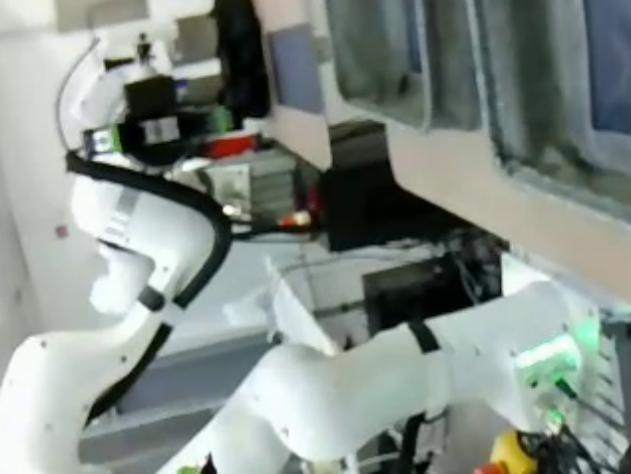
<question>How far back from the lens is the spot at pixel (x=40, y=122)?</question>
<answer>5.339 m.</answer>
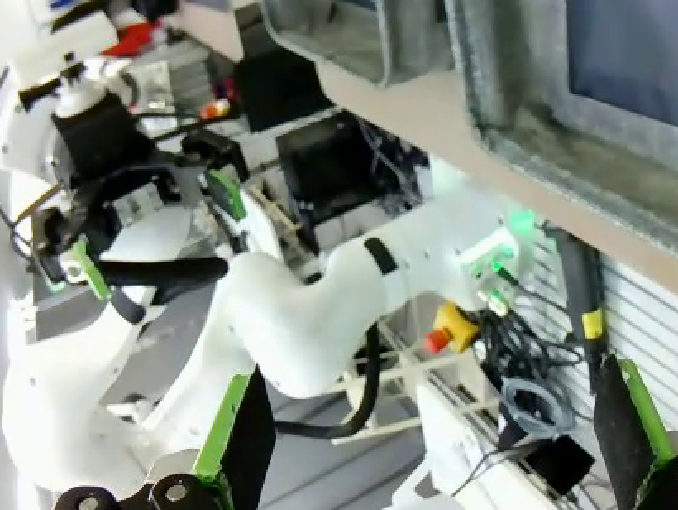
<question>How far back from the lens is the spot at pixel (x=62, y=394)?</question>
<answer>0.610 m.</answer>
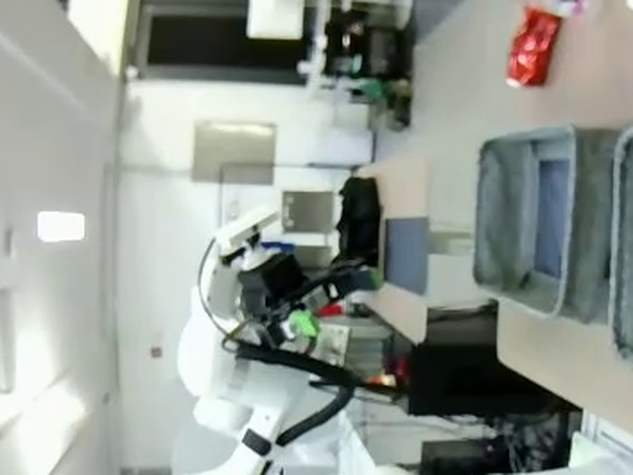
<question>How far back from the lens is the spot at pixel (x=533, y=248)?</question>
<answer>0.905 m.</answer>
